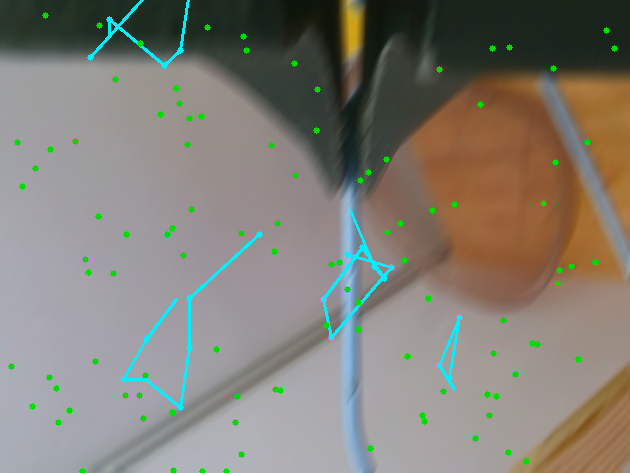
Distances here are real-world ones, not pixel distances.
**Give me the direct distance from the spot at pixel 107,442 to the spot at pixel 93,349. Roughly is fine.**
14 centimetres

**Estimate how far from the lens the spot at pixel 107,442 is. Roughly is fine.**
87 centimetres

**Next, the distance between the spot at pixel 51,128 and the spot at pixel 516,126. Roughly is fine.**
65 centimetres

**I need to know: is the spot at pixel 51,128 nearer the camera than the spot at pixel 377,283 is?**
yes

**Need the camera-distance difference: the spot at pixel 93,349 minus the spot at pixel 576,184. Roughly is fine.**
12 centimetres

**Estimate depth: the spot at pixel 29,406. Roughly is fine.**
83 centimetres

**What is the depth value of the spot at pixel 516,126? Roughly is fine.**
80 centimetres

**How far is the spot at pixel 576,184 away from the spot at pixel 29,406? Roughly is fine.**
81 centimetres

